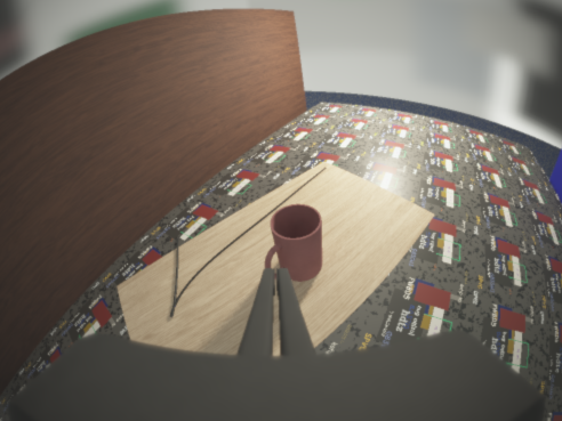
1. Depth of the mug @ (300, 249) from the viewer, in inches? Format: JSON
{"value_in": 13.5}
2. How far are the mug @ (300, 249) and the spot at pixel (259, 218) from each other, in inches? Format: JSON
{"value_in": 8.6}
3. Please determine how far apart the spot at pixel (251, 155) and the spot at pixel (270, 100) are. [inches] Format: JSON
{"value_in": 15.4}
4. Which is closest to the camera between the spot at pixel (259, 218) and the spot at pixel (353, 337)? Format: JSON
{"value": "spot at pixel (353, 337)"}
5. please estimate depth for the spot at pixel (270, 100)
[inches] Format: JSON
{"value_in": 40.0}
